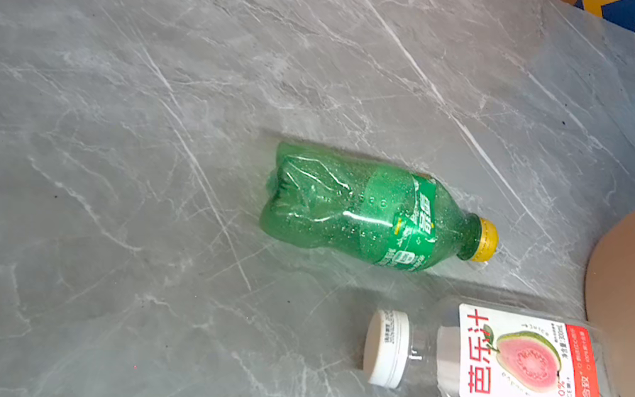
Pick the farther one: the yellow cap at (488,242) or the guava juice bottle at (516,365). The yellow cap is more distant.
does the grey marbled table at (21,115) sit closer to the lens than the point at (383,179) does Nope.
Which one's nearer, the point at (267,103) or the point at (37,359)? The point at (37,359), by the look of it.
